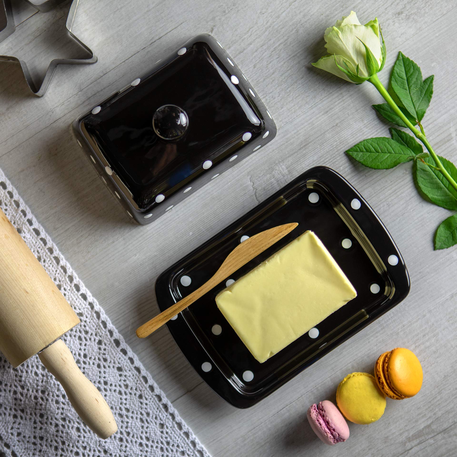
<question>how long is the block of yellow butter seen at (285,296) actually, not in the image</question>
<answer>9.7 centimeters</answer>
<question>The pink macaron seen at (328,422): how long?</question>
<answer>3.9 centimeters</answer>
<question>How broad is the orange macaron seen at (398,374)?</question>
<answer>4.2 centimeters</answer>
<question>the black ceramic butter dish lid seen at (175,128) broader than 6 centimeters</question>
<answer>yes</answer>
